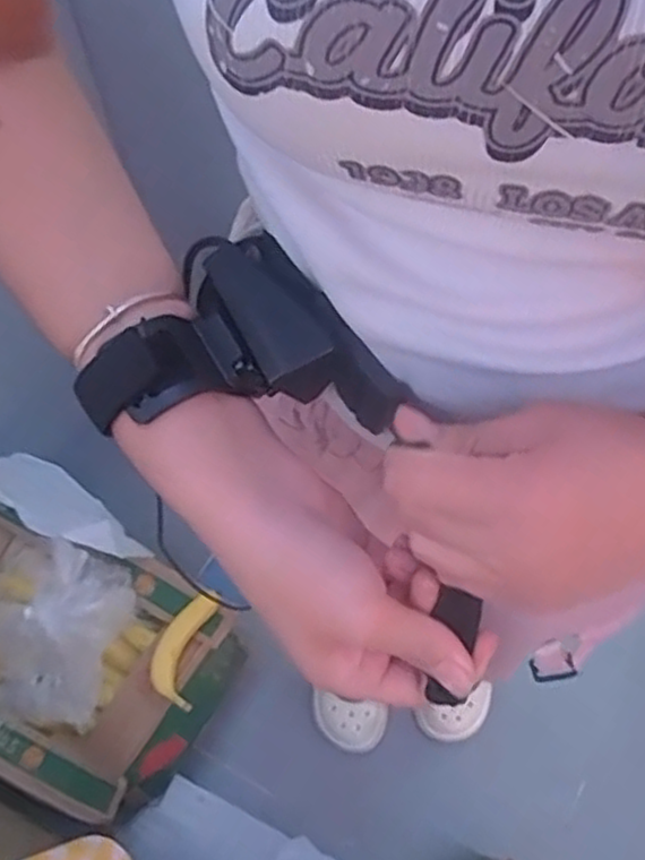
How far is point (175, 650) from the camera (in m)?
1.07
